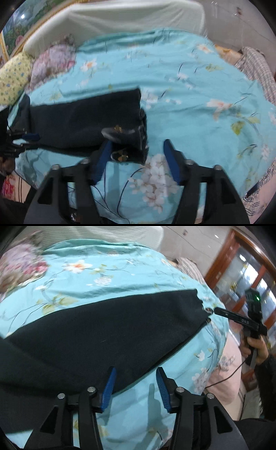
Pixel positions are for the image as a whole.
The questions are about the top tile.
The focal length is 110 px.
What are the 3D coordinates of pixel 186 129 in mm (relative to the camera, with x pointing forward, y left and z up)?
(146, -75, -24)

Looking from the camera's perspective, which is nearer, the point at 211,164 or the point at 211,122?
the point at 211,164

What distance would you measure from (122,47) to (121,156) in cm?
53.3

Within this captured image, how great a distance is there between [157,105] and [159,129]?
0.168 ft

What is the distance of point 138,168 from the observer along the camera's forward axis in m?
0.123

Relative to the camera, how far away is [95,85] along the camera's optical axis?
0.274 m

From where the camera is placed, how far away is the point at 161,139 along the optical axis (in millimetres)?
145

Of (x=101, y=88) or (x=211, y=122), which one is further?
(x=101, y=88)

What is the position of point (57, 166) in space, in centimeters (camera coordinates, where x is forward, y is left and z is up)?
(6.0, 6.5, -4.3)

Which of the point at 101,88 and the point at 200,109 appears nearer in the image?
the point at 200,109

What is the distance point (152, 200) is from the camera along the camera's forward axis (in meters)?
0.094

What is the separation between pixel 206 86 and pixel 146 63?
0.189 m

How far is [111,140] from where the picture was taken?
0.414 feet

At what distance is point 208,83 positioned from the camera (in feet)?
0.682

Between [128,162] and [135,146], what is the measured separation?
0.025m

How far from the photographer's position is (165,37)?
43.4 cm

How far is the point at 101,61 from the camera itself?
404 millimetres
